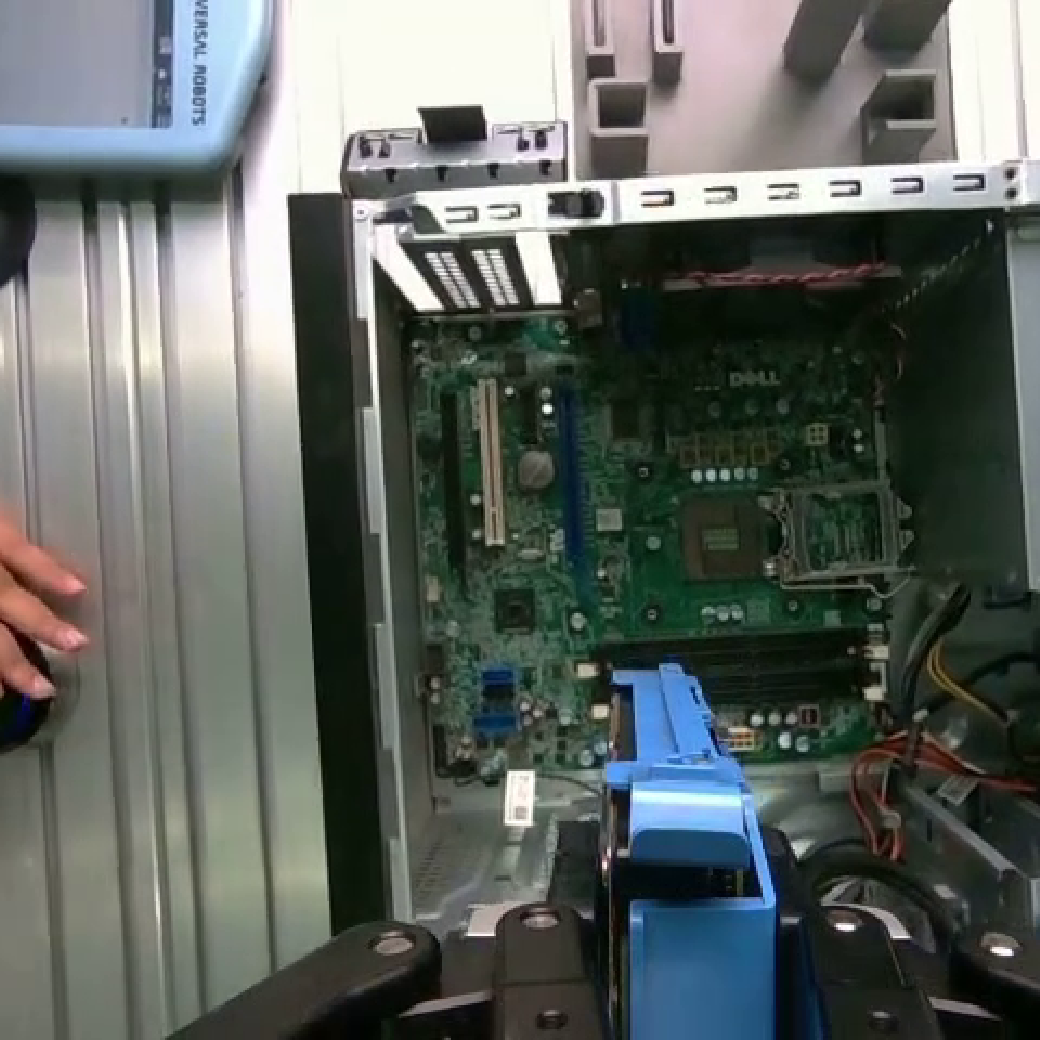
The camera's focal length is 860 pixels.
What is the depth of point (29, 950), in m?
0.46
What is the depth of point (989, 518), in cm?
34.3
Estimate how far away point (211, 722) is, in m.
0.47
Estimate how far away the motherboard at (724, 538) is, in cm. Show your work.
True size ≈ 24.7 cm
Edges: (421, 552), (902, 531)
Apparent size = √((902 − 421)² + (552 − 531)²) = 481 px
Distance from the camera = focal length × true size ÷ apparent size = 860 × 24.7 ÷ 481 = 44.2 cm
